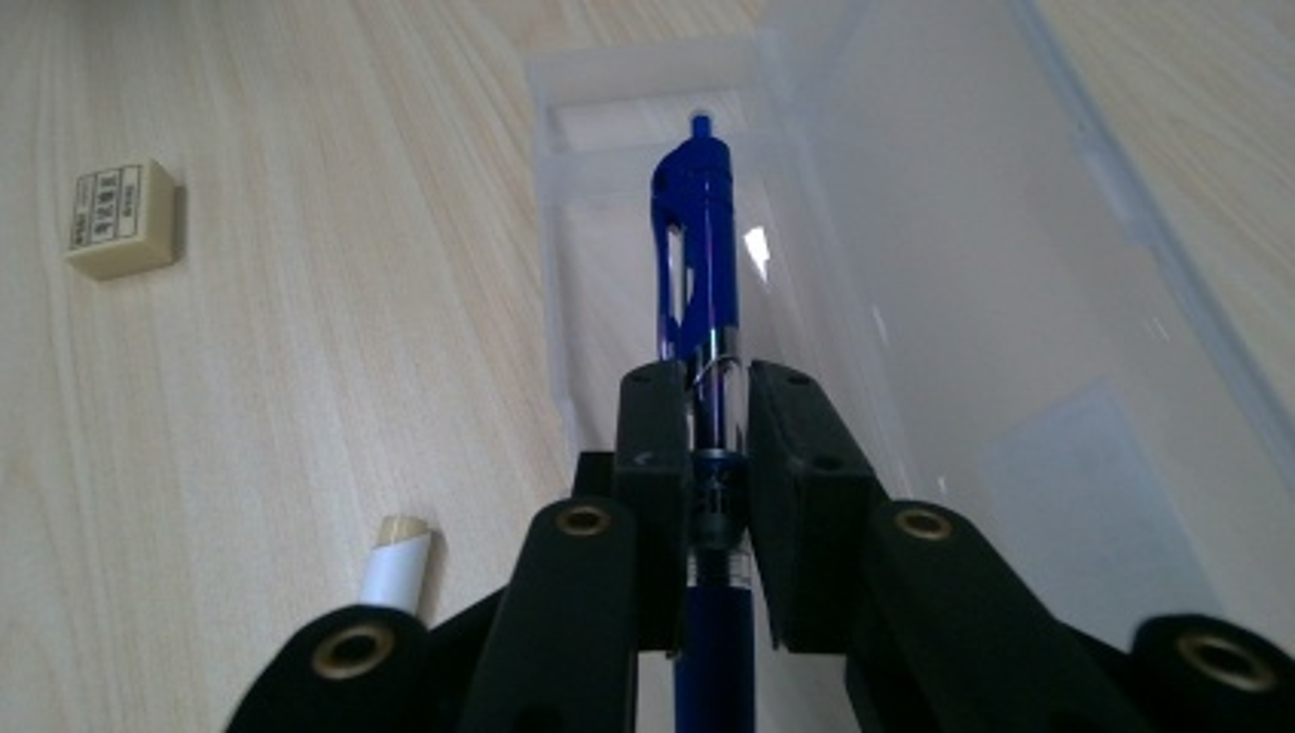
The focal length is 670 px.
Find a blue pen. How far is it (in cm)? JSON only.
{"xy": [694, 172], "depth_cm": 11.0}
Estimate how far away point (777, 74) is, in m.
0.222
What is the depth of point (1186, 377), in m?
0.173
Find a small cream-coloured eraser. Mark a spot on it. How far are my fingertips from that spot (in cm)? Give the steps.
Where the fingertips would meet: at (699, 405), depth ≈ 11.2 cm
Small cream-coloured eraser: at (123, 218), depth ≈ 18.7 cm
Ahead = object depth − fingertip depth = 18.7 − 11.2 = 7.5 cm
Right of the fingertips ≈ -15.7 cm
Down from the fingertips ≈ -4.8 cm
Total distance = √(ahead² + right² + down²) = √(7.5² + (-15.7)² + (-4.8)²) = 18.0 cm
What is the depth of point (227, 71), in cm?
23.1
